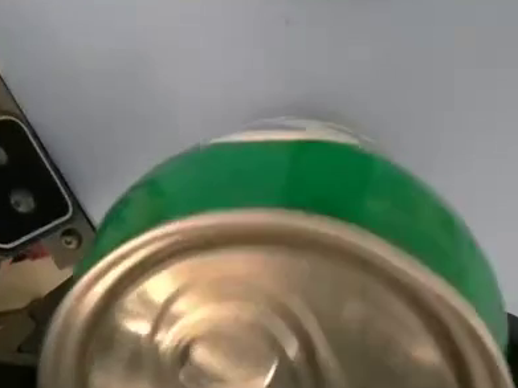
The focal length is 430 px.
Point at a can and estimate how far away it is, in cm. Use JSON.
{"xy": [276, 330], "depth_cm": 6.3}
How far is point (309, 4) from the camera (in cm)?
13.2
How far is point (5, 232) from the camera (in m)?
0.130
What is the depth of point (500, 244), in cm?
14.4
